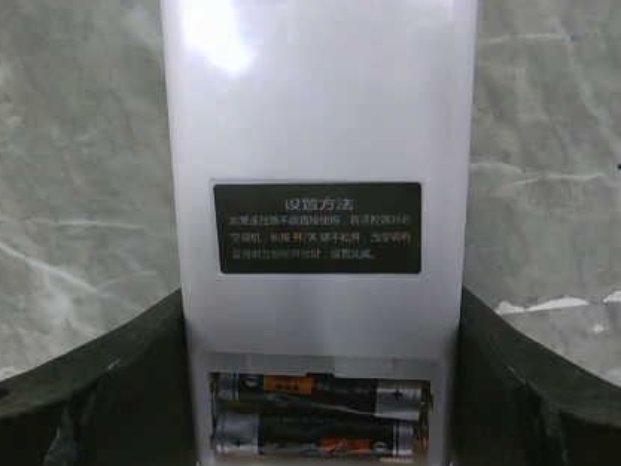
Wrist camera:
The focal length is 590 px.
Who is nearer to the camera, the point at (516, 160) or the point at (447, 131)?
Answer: the point at (447, 131)
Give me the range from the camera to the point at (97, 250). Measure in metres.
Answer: 0.160 m
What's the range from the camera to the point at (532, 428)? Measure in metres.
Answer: 0.067 m
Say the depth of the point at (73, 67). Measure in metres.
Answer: 0.145 m
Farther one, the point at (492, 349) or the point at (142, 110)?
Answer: the point at (142, 110)
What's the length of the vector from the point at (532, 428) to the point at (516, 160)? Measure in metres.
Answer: 0.084 m
